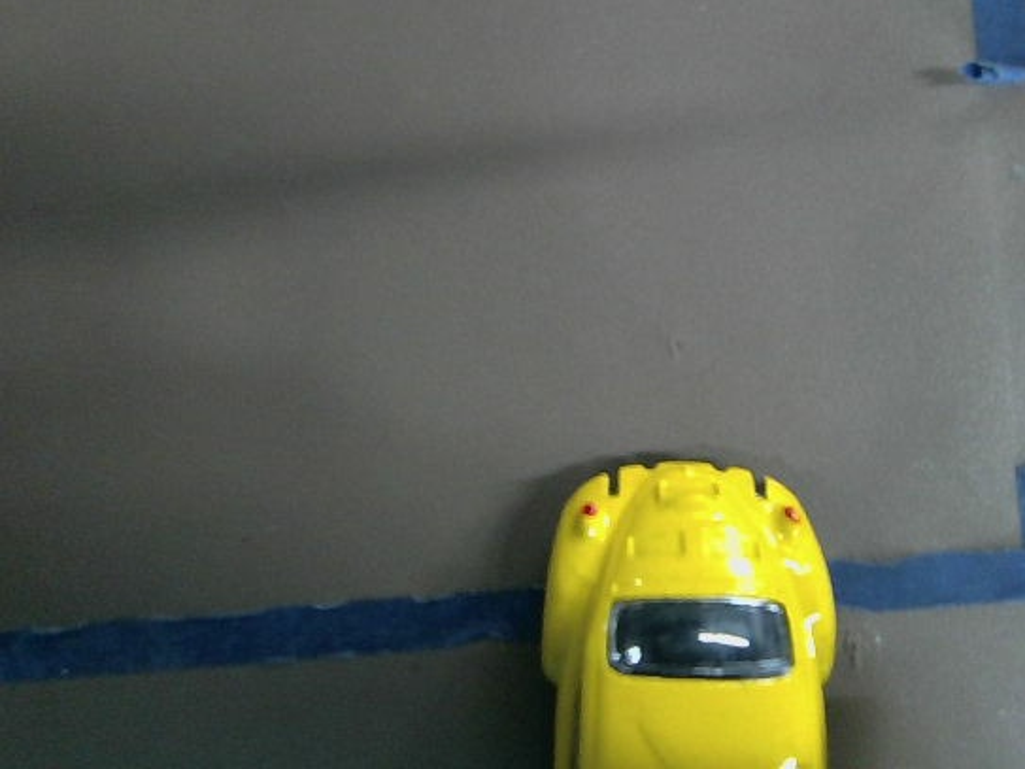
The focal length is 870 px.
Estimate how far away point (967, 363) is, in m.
0.159
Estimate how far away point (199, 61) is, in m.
0.161
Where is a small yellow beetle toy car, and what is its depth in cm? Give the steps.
Location: (689, 632)
Edge pixels: (544, 615), (835, 615)
Span in the image = 835 - 544 = 291 px
Actual span ≈ 4.6 cm
Distance from the camera = focal length × actual span / span in the image = 870 × 4.6 / 291 = 13.8 cm
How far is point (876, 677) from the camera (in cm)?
15.8
